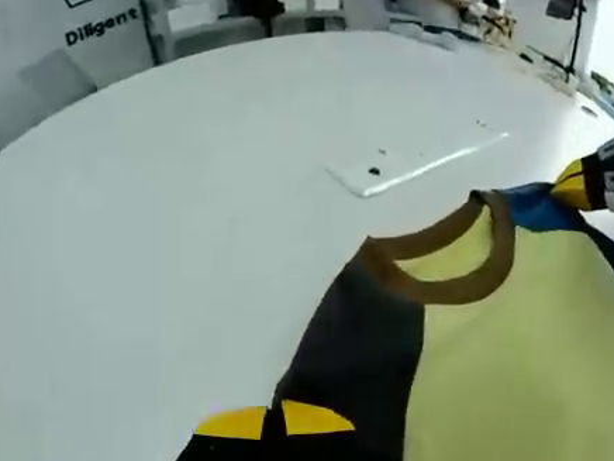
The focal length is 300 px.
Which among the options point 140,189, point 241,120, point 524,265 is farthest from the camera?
point 241,120

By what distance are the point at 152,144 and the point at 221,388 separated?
27.4 centimetres

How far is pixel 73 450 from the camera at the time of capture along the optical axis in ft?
0.301

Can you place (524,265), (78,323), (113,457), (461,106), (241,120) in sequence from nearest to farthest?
1. (113,457)
2. (78,323)
3. (524,265)
4. (241,120)
5. (461,106)

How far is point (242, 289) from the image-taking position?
169 mm

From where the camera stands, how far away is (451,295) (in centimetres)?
16.0

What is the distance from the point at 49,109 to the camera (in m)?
0.965

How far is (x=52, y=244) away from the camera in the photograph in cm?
19.5

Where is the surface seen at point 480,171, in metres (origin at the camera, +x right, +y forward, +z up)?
(0.178, 0.264, 0.065)

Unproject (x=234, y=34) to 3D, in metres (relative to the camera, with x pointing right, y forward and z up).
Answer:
(-0.426, 1.631, 1.317)

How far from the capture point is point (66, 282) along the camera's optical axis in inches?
6.64

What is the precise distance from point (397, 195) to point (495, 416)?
17.1cm

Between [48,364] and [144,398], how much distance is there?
0.272 feet

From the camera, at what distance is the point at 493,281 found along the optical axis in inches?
6.56

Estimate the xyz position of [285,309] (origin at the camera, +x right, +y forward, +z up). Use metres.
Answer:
(-0.012, 0.161, -0.044)

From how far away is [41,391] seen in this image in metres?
0.111

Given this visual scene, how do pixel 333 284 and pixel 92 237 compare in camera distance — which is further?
pixel 92 237

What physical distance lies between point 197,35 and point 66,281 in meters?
1.868

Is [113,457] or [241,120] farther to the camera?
[241,120]

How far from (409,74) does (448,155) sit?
28.8cm

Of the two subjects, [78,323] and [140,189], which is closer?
[78,323]

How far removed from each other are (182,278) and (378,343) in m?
0.122

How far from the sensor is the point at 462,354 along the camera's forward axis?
0.446 feet
